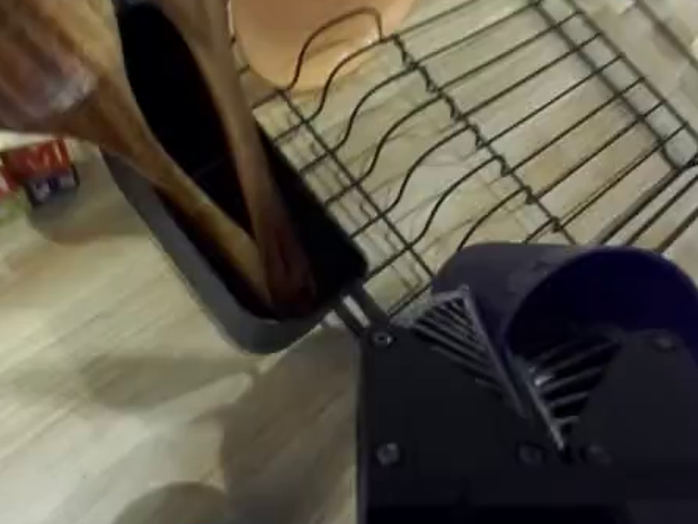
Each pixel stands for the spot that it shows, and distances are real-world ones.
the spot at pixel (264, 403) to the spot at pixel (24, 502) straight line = 12.5 cm.
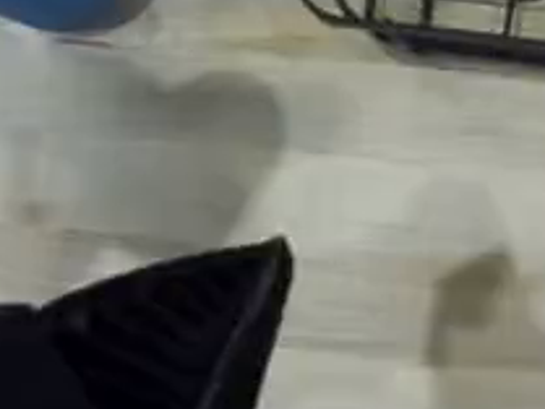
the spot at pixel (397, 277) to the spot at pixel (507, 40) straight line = 12.2 cm.
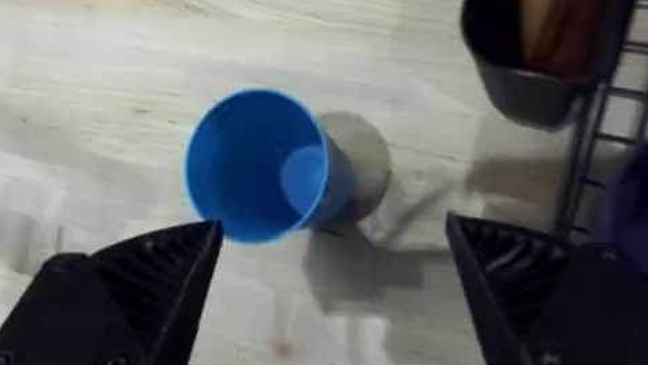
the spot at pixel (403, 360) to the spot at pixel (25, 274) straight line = 30.7 cm.
